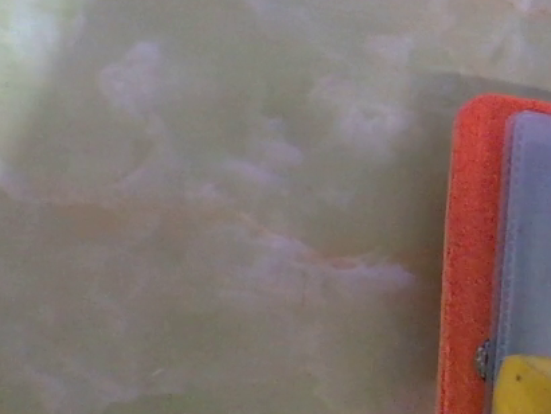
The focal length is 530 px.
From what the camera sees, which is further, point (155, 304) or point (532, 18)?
point (532, 18)

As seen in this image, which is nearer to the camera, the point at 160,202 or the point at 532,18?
the point at 160,202

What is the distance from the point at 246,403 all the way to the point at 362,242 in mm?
40

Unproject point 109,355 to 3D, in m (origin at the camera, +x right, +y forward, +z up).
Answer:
(-0.031, 0.097, -0.028)

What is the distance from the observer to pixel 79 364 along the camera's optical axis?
0.095 meters

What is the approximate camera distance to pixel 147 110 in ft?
0.328

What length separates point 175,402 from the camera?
100 mm

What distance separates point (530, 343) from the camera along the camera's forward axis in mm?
112

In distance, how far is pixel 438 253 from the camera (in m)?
0.117

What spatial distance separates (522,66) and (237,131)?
6.9cm

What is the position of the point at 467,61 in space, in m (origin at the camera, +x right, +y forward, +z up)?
(0.042, 0.120, 0.033)

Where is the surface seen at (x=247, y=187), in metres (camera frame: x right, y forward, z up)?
(-0.006, 0.105, 0.004)

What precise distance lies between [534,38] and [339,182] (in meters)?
0.059

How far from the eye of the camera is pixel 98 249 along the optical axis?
0.097 meters

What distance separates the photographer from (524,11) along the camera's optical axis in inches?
4.93

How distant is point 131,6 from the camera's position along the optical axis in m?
0.099

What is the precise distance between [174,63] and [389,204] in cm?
5.3

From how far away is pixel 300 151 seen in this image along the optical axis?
109 millimetres

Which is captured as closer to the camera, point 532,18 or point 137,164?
point 137,164
